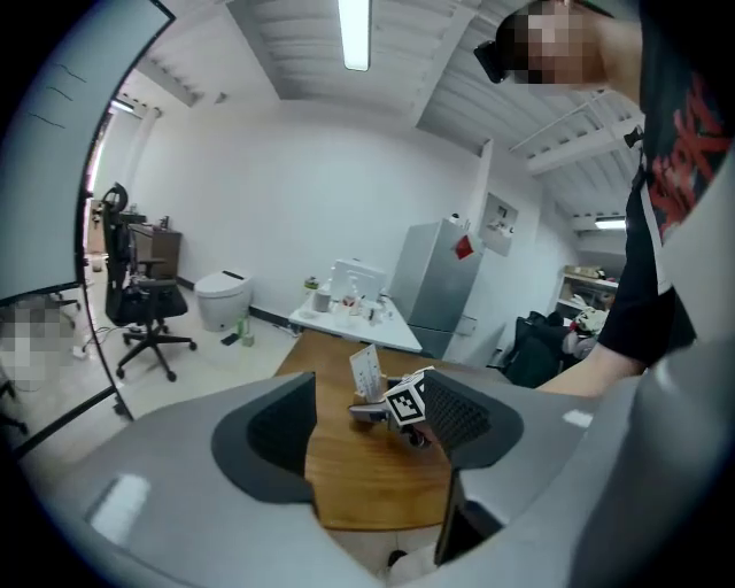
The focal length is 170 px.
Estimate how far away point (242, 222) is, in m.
1.63
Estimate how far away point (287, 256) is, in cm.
174.4
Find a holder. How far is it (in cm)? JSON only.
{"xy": [364, 372], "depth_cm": 36.2}
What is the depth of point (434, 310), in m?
1.34
